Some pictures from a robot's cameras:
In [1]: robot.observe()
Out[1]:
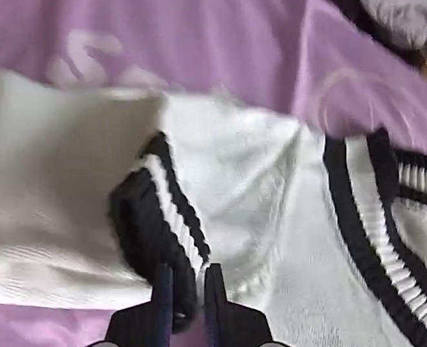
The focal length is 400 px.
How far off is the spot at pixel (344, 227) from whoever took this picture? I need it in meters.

About 0.260m

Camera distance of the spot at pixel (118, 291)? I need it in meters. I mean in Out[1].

About 0.169m

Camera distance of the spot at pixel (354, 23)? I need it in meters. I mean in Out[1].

About 0.552m

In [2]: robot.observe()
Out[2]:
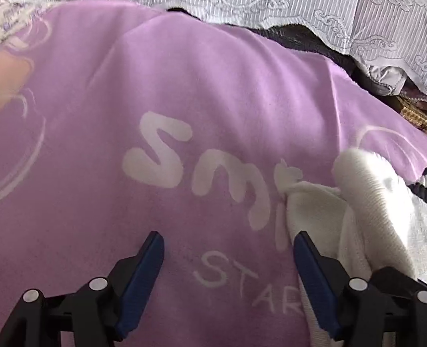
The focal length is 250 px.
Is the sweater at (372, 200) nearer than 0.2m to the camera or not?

Yes

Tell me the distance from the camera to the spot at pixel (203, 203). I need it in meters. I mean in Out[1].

About 0.225m

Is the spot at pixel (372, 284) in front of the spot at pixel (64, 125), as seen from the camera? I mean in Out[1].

No

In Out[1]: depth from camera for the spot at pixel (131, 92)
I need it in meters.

About 0.254m

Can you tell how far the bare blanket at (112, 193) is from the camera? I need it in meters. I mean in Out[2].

About 0.139m

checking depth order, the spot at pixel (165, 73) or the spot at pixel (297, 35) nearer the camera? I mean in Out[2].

The spot at pixel (165, 73)

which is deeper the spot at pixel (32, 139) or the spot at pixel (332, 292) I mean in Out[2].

The spot at pixel (32, 139)

